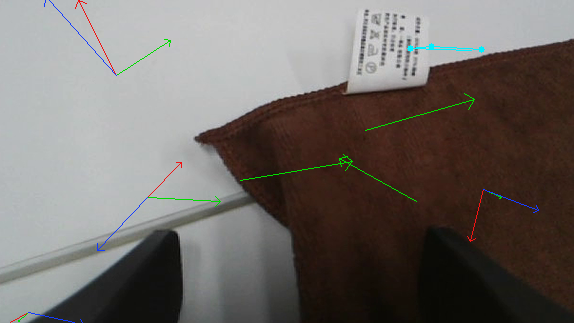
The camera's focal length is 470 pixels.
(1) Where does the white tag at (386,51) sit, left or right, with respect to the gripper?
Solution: My answer: right.
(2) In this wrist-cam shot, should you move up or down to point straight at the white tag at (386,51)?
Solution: The answer is up.
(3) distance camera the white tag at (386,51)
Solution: Depth: 16.2 cm.
